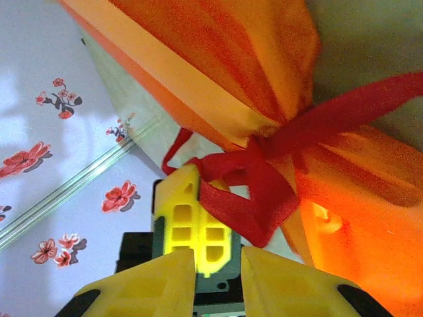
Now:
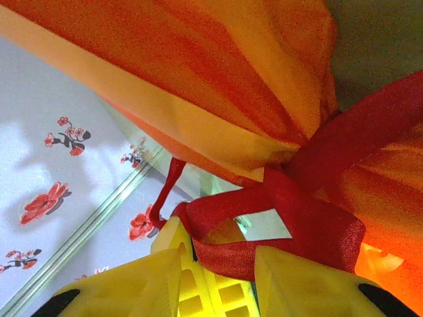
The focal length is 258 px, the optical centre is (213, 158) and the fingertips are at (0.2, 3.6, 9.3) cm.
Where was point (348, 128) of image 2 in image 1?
[316, 116]
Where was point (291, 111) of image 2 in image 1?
[279, 98]
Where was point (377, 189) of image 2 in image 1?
[329, 161]
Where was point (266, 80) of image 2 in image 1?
[265, 72]
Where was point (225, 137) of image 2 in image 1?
[228, 109]
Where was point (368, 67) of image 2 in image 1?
[337, 79]
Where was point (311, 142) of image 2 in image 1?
[289, 124]
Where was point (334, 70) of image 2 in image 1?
[314, 76]
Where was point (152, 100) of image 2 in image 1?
[177, 71]
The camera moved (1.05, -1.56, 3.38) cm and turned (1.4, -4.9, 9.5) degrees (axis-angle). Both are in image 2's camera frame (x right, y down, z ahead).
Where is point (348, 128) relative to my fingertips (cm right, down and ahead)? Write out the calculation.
Same point in image 1: (316, 116)
Lens distortion: small
Corrected for the turn = (316, 116) rotated by (-1.4, 4.9, -9.5) degrees = (334, 102)
Disparity in y = 102 - 128 = -26 px
Pixels from centre = 102 - 158 = -56 px
Depth = (focal length × move down - pixels from centre × move ahead) / disparity = (258 × (-1.56) - (-56) × 3.38) / (-26) = (-402.48 - (-189.28)) / (-26) = -213.2 / (-26) = 8.2 cm
Right of the camera = (x - centre x) × depth / focal length = (348 - 213) × 8.2 / 258 = 4.3 cm
Down from the camera = (y - centre y) × depth / focal length = (128 - 158) × 8.2 / 258 = -1.0 cm
Offset = (right, down, depth) - fingertips = (4.3, -1.0, 8.2) - (0.2, 3.6, 9.3) = (4.1, -4.6, -1.1) cm
Between the fingers? no
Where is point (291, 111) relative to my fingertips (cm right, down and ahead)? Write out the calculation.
Same point in image 1: (279, 98)
Lens distortion: small
Corrected for the turn = (279, 98) rotated by (-1.4, 4.9, -9.5) degrees = (292, 91)
Disparity in y = 91 - 111 = -20 px
Pixels from centre = 91 - 158 = -67 px
Depth = (focal length × move down - pixels from centre × move ahead) / disparity = (258 × (-1.56) - (-67) × 3.38) / (-20) = (-402.48 - (-226.46)) / (-20) = -176.02 / (-20) = 8.8 cm
Right of the camera = (x - centre x) × depth / focal length = (291 - 213) × 8.8 / 258 = 2.7 cm
Down from the camera = (y - centre y) × depth / focal length = (111 - 158) × 8.8 / 258 = -1.6 cm
Offset = (right, down, depth) - fingertips = (2.7, -1.6, 8.8) - (0.2, 3.6, 9.3) = (2.5, -5.2, -0.5) cm
Between the fingers? no
